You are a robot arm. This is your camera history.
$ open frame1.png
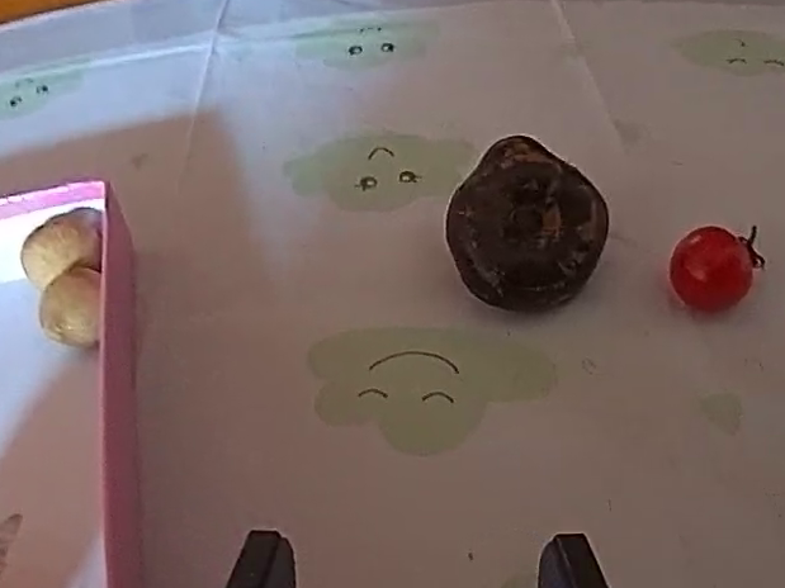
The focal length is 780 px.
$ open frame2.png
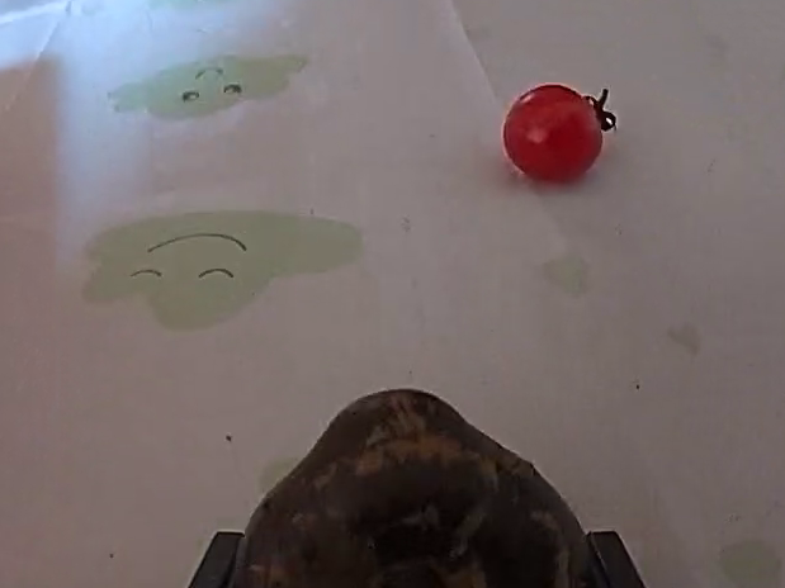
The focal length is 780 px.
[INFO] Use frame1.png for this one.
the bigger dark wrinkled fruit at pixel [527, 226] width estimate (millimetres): 46
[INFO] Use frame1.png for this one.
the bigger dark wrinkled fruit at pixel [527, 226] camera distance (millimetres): 220
